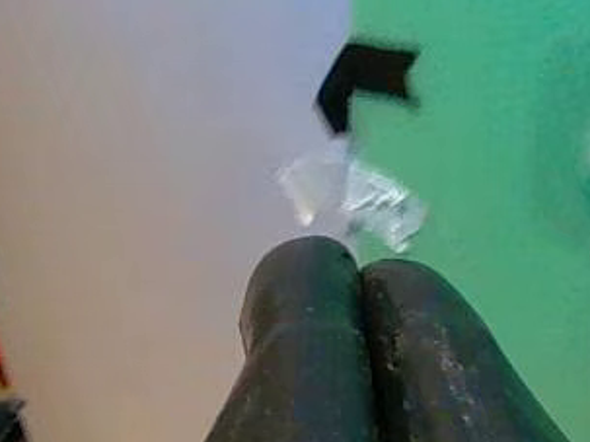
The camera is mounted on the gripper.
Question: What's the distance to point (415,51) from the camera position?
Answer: 232 mm

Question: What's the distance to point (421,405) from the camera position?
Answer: 67 mm

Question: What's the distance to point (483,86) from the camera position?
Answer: 217 mm

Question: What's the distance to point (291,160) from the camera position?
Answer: 308 mm

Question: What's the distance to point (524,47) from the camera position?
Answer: 201 mm

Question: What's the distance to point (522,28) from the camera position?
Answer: 200 mm

